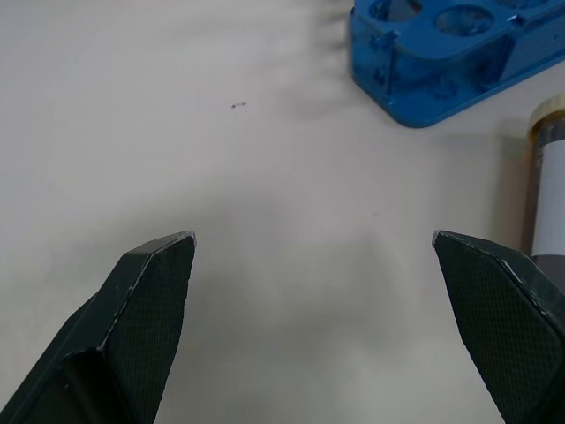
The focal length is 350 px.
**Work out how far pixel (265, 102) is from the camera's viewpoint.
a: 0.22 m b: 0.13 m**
a

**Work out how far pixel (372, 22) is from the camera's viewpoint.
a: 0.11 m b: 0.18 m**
b

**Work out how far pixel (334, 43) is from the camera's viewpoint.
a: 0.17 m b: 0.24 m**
b

